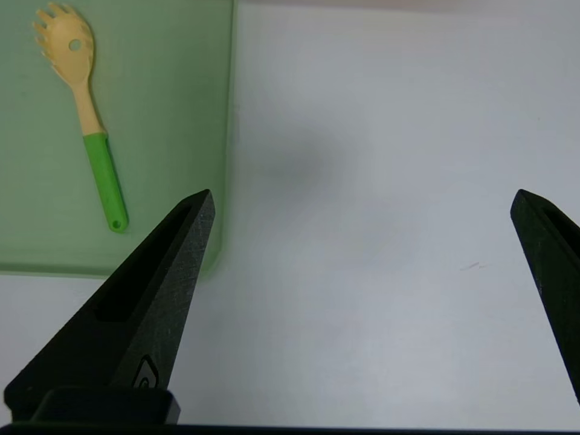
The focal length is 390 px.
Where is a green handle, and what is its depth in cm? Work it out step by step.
Position in the image: (95, 141)
Endpoints: (94, 134), (119, 232)
Span in pixels = sqrt((119 - 94)**2 + (232 - 134)**2) = 101 px
Real span ~ 7.7 cm
Distance = focal length * real span / span in pixels = 390 * 7.7 / 101 = 29.7 cm
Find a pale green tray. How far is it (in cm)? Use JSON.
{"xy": [22, 224], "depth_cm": 30.6}
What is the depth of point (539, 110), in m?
0.322
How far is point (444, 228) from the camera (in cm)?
31.7
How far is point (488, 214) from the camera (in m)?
0.319
